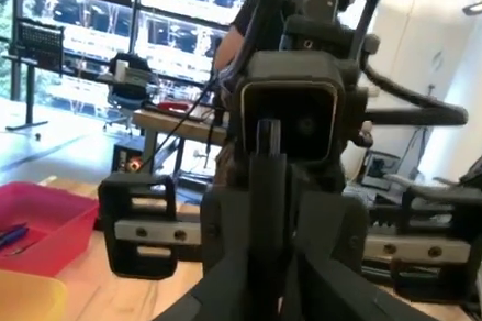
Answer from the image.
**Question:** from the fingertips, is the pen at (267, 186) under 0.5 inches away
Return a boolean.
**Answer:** false

